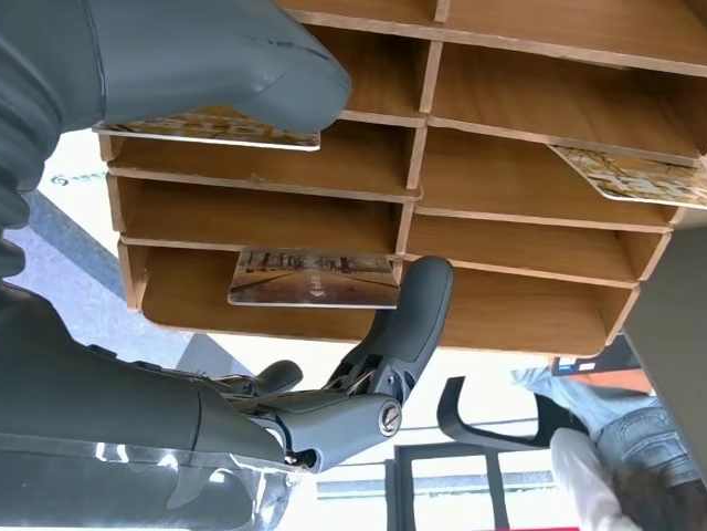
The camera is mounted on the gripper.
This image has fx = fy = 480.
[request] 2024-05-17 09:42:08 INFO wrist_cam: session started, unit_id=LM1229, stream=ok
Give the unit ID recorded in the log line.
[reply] The unit ID in the log line is LM1229.
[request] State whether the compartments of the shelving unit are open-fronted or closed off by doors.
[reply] Open-fronted, with no doors
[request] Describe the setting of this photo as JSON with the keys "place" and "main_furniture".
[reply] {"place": "indoor room", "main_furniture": "wooden shelving unit with compartments"}
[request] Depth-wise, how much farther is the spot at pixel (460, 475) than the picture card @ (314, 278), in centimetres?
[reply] 307.1 cm
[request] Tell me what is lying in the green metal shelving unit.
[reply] The shelving unit is actually brown and wooden, and it holds a few flat printed items with pictures on them.
